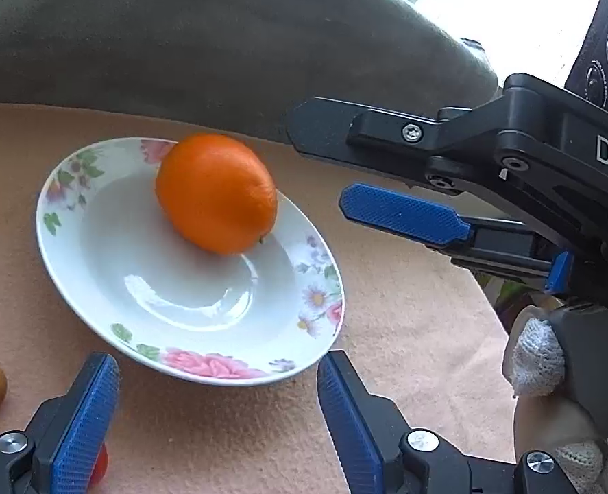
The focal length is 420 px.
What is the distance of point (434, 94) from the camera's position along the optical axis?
415 millimetres

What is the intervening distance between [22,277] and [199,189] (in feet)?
0.344

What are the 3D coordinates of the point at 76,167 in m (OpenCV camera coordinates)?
(-0.125, -0.045, 0.207)

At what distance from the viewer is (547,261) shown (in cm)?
14.6

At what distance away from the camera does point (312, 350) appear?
0.213m

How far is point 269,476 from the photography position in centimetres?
17.9

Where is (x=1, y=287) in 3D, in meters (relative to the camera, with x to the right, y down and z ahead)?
(-0.143, 0.020, 0.164)

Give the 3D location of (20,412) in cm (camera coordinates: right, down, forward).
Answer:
(-11.3, 6.9, 13.5)

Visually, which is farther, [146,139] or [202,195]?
[146,139]

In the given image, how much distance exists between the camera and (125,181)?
0.778 feet

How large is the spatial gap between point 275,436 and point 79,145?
0.219 metres

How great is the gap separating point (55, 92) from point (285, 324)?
0.216 m

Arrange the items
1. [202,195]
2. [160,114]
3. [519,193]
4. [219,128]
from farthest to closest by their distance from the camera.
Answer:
[219,128] → [160,114] → [202,195] → [519,193]

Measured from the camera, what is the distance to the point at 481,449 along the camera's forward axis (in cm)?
27.7

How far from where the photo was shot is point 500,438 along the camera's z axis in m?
0.299

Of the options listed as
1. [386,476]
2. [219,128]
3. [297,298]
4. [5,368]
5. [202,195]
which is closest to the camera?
[386,476]

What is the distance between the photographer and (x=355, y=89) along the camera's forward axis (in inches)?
14.56

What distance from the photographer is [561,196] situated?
8.7cm

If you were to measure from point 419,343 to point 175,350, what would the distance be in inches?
7.95

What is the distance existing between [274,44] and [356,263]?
18.3 centimetres

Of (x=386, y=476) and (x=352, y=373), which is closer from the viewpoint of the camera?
(x=386, y=476)

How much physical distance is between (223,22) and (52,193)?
16.6 cm

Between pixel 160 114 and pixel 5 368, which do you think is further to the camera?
pixel 160 114
